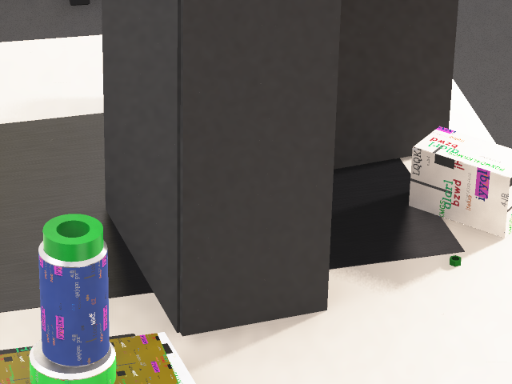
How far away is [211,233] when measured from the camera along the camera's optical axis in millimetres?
2140

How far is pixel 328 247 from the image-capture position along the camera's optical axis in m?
2.202

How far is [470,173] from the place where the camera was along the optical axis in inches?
93.47

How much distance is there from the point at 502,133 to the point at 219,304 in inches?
96.73

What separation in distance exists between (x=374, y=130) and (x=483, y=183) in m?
0.197

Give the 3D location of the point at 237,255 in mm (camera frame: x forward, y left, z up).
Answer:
(2165, 20, -68)

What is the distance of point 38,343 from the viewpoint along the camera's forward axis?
2012 millimetres

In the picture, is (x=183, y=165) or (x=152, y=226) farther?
(x=152, y=226)

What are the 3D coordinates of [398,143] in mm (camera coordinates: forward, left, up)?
(2533, -177, 60)

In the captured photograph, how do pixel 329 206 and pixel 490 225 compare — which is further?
pixel 490 225

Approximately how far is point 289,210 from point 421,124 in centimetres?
42.3

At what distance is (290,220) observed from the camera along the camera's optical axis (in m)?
2.167

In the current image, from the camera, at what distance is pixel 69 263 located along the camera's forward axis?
191.6 cm

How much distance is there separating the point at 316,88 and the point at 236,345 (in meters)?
0.296

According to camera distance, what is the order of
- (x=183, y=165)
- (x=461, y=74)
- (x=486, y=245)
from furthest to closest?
(x=461, y=74)
(x=486, y=245)
(x=183, y=165)

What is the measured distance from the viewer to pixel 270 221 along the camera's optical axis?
215.9 cm

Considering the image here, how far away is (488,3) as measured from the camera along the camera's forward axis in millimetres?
5170
